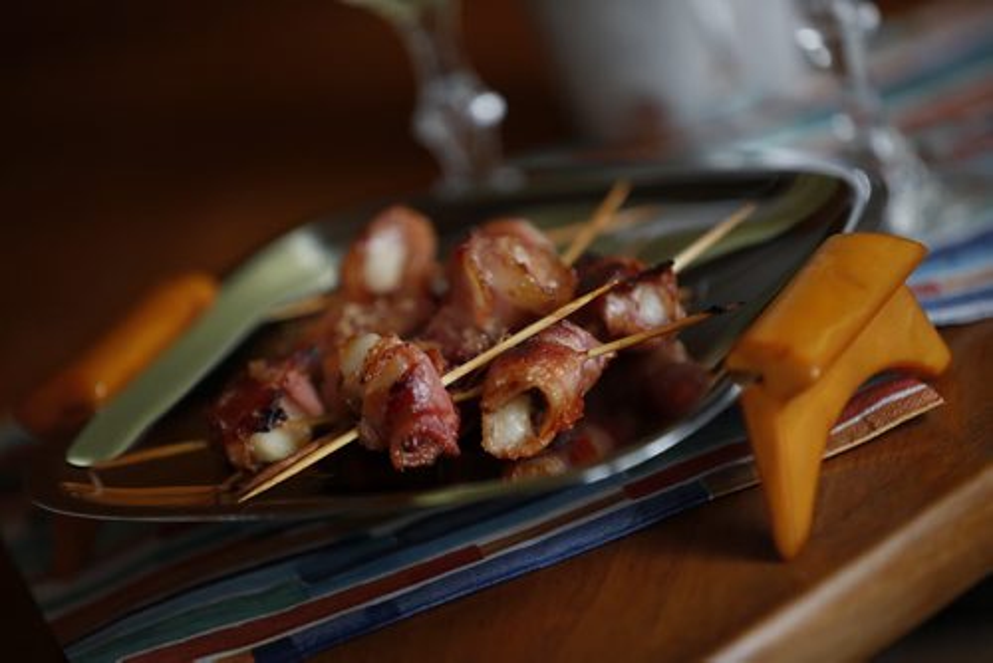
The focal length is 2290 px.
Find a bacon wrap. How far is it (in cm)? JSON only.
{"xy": [497, 288], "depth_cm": 67.0}
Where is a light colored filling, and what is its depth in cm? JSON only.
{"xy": [384, 261], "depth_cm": 75.7}
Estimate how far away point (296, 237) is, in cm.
84.4
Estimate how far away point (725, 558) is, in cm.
58.8
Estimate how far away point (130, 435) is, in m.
0.712
